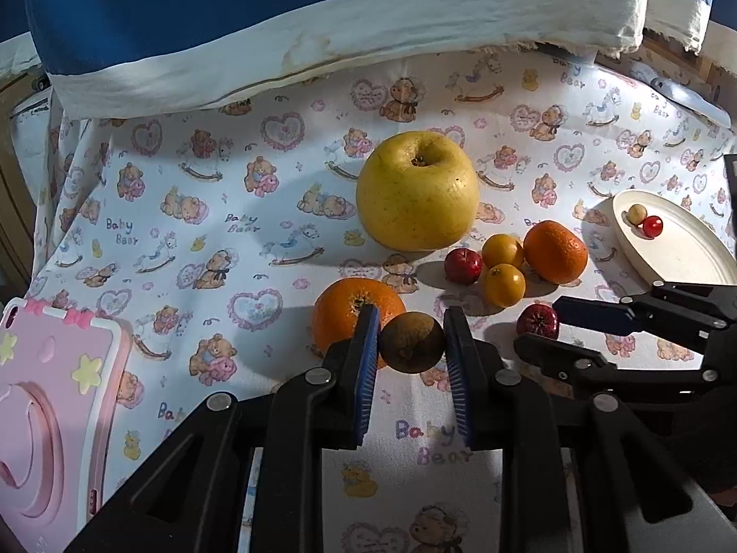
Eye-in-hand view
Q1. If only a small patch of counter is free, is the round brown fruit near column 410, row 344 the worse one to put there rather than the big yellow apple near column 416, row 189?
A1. no

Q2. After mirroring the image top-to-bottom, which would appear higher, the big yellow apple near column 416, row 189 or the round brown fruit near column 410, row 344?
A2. the round brown fruit

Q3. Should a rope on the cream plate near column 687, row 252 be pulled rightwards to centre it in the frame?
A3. no

